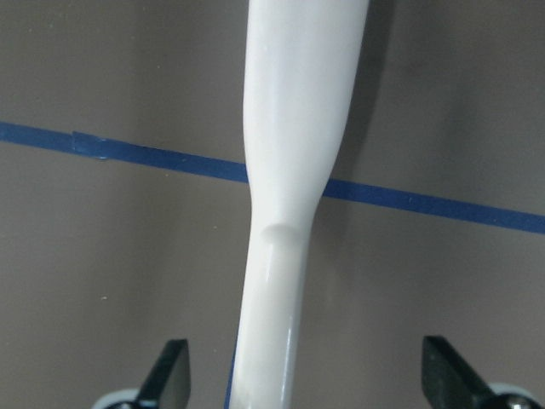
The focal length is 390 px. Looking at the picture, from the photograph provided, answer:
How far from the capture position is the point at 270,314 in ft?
0.484

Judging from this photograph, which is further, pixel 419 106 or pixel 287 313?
pixel 419 106

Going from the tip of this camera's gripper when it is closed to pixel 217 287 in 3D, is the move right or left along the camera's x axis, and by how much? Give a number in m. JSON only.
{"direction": "left", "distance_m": 0.045}

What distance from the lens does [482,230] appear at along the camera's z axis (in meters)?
0.209

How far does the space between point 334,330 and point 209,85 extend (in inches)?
5.99

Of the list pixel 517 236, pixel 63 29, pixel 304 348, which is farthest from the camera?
pixel 304 348

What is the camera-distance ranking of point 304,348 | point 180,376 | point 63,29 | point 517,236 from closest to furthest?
1. point 180,376
2. point 63,29
3. point 517,236
4. point 304,348

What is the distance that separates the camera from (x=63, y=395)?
250 mm

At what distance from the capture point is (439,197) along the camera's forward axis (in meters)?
0.203

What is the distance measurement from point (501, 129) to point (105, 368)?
0.261 metres

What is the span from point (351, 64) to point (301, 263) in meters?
0.075

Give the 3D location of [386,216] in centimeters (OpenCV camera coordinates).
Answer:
(5.7, 0.8, 20.7)

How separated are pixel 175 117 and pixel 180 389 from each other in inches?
4.75

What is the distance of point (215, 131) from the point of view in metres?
0.193

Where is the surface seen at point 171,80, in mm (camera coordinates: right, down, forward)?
(-50, -57, 185)

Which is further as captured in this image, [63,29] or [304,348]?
[304,348]

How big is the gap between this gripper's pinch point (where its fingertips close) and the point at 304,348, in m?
0.080

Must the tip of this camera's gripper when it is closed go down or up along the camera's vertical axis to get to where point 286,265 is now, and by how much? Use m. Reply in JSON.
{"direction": "up", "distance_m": 0.036}

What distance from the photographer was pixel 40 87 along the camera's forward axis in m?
0.187

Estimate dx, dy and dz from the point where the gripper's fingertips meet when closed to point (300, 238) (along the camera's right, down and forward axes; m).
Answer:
(-0.002, -0.046, -0.011)

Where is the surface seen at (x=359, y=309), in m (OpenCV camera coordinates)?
(0.047, 0.062, 0.226)

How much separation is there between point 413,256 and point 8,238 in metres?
0.221

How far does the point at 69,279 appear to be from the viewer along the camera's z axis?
222 mm

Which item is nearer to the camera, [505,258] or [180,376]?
[180,376]

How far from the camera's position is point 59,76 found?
18.5cm

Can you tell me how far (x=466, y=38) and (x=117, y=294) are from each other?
0.730ft

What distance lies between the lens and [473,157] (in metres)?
0.196
